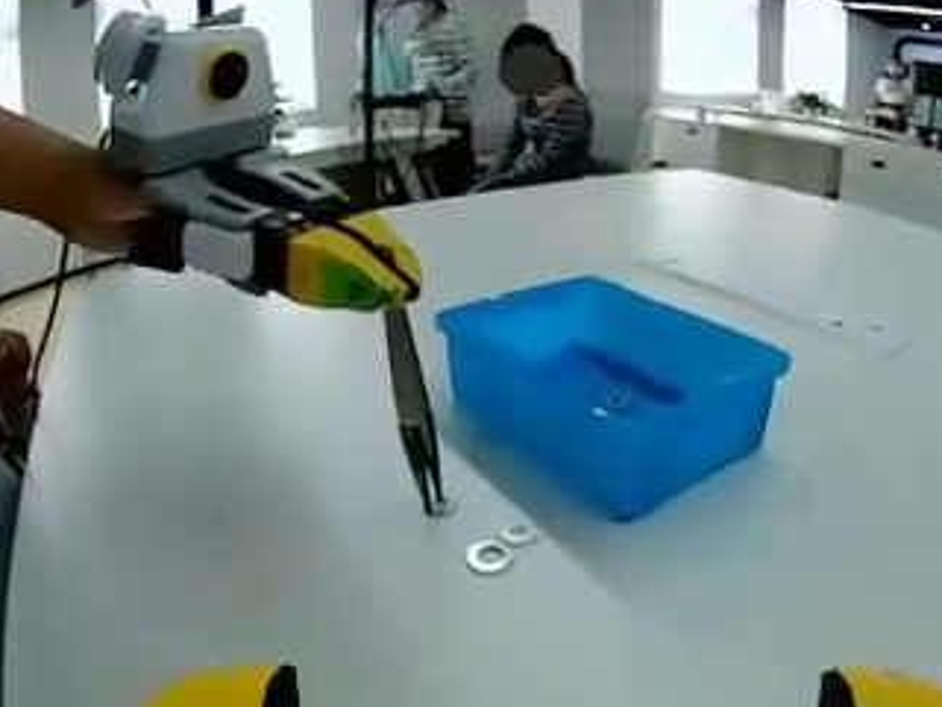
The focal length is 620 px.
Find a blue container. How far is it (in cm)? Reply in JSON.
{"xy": [620, 388], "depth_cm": 37.9}
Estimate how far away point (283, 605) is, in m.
0.222
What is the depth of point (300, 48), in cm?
367.4
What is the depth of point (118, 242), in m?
0.239
